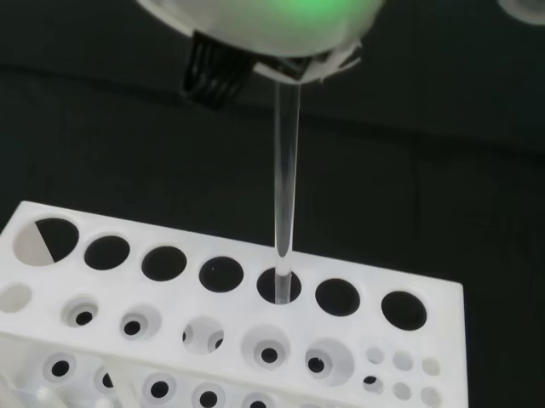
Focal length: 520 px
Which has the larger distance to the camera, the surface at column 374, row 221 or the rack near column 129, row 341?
the surface at column 374, row 221
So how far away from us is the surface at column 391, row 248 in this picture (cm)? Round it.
38 centimeters
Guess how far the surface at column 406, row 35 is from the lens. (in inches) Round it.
22 inches
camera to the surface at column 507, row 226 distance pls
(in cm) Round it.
40 centimeters
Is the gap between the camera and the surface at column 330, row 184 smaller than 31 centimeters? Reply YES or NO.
NO
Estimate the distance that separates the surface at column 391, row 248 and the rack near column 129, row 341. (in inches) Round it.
8 inches
